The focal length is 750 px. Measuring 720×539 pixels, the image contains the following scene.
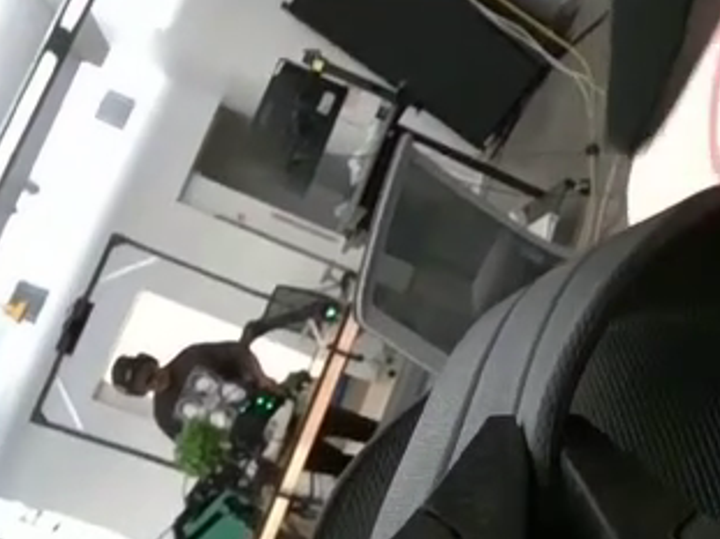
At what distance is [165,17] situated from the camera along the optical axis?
13.863 feet

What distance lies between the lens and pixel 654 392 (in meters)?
0.128

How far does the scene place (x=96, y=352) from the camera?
376.1 centimetres

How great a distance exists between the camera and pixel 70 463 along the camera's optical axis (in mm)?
3996

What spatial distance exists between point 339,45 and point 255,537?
2.482m

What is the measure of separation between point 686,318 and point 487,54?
3998 millimetres

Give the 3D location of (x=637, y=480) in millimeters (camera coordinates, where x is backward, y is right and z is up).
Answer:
(-76, 30, -23)

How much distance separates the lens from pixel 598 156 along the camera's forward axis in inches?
121.58

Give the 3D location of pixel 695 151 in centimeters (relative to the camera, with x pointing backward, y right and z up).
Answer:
(-24.7, 11.5, 4.1)

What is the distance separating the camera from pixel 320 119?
318.7 cm

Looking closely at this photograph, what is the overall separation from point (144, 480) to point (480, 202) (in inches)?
122.09

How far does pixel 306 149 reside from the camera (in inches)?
127.13

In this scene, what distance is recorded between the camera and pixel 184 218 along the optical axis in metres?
4.314

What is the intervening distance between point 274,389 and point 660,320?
126.14 inches

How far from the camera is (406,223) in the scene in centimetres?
126.2

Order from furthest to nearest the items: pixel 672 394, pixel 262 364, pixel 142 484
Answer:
1. pixel 142 484
2. pixel 262 364
3. pixel 672 394

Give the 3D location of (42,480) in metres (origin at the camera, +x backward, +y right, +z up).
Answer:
(-3.970, -1.584, -1.072)

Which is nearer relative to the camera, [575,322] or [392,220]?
[575,322]

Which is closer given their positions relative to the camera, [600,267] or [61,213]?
[600,267]

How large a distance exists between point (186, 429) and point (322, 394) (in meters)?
0.625

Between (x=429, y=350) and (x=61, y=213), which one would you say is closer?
(x=429, y=350)

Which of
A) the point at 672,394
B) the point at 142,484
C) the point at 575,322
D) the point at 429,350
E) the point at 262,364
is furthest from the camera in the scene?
the point at 142,484

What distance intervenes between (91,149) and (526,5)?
8.090 ft
